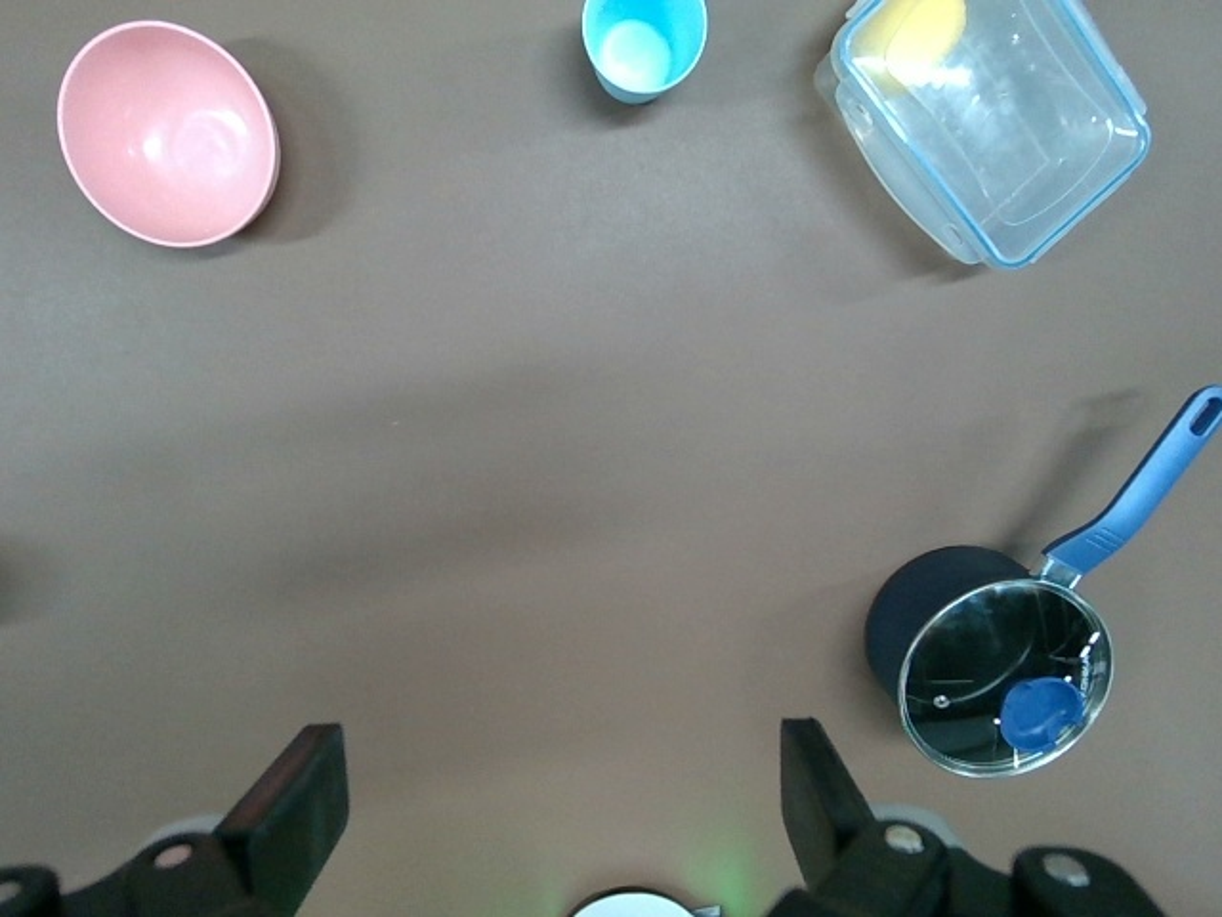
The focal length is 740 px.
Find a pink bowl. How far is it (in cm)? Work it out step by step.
Location: (167, 128)
Opposite edges: (95, 206), (238, 63)
Apparent size = √((238 - 95)² + (206 - 63)²) = 202 px
Real size ≈ 13.4 cm
Depth = focal length · real size / apparent size = 740 · 13.4 / 202 = 49.1 cm
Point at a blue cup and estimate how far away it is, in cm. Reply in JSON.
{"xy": [642, 42], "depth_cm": 51.7}
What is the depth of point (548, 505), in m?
0.602
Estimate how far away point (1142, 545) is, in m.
0.637
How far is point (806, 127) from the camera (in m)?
0.540
